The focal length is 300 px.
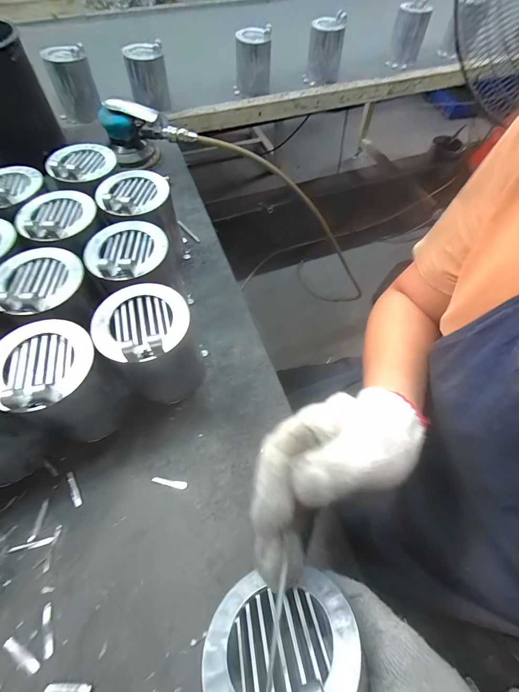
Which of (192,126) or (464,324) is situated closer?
(464,324)

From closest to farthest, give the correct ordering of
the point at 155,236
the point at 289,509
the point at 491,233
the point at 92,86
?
the point at 289,509 < the point at 491,233 < the point at 155,236 < the point at 92,86

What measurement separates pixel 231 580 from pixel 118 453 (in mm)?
168

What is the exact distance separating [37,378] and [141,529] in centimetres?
17.4

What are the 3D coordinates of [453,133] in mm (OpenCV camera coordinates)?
(996, -1087, 1550)

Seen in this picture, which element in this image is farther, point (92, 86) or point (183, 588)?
point (92, 86)

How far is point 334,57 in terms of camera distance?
0.727 m

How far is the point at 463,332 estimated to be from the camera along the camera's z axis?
0.274 m

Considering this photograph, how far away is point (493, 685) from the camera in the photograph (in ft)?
1.053

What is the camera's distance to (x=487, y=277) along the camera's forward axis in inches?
10.02

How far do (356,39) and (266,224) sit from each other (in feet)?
2.269

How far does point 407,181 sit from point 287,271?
34.69 inches

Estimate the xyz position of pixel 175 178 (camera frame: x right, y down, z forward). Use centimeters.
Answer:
(-15.3, -30.4, 54.9)

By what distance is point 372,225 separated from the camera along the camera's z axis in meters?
1.473

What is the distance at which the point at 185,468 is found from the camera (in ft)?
1.054

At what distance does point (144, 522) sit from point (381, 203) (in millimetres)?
1776

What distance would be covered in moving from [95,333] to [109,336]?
0.55 inches

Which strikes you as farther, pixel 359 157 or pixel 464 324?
pixel 359 157

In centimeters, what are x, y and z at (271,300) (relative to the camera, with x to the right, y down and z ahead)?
(5.3, -19.9, 131.2)

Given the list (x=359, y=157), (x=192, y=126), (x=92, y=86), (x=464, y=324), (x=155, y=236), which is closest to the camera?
(x=464, y=324)

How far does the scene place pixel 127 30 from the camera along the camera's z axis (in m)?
0.825

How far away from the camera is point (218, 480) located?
0.317 metres

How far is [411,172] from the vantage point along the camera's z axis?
159.1 centimetres
